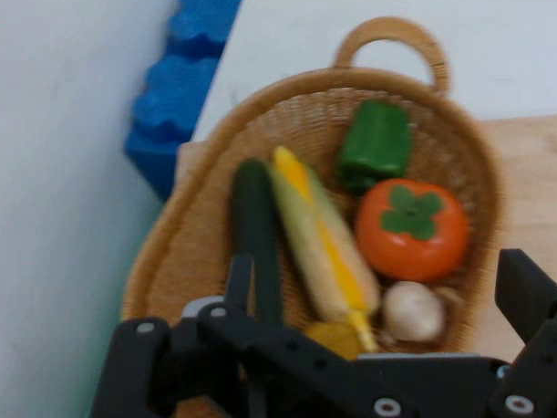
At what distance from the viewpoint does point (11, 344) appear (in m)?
0.605

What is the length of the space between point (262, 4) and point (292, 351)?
0.673 meters

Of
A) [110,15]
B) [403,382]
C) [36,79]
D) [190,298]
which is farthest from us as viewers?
[110,15]

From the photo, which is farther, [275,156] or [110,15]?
[110,15]

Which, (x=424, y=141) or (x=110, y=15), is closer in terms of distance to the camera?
(x=424, y=141)

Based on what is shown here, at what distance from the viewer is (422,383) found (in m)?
0.110

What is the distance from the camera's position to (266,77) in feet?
2.149

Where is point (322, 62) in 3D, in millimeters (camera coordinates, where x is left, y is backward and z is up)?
(-52, -652, 173)

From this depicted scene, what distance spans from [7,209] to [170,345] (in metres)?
0.518

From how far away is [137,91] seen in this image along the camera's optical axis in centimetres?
76.5

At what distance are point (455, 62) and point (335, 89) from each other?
170 millimetres

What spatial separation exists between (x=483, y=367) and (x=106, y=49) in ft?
2.241

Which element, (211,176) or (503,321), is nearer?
(503,321)

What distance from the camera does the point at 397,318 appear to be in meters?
0.426

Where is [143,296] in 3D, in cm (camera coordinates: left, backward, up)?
(11.0, -45.3, -7.1)

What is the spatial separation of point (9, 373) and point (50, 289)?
9.9 centimetres

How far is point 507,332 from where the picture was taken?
1.498ft

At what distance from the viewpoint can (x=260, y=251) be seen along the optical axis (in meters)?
0.466

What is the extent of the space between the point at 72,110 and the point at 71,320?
0.840 feet

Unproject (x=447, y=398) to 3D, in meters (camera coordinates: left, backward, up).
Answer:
(-0.032, -0.105, -0.036)

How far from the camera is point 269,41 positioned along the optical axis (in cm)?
68.2

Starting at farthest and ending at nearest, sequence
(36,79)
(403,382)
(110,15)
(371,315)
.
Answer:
(110,15) > (36,79) > (371,315) > (403,382)

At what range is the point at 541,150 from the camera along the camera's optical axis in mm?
533
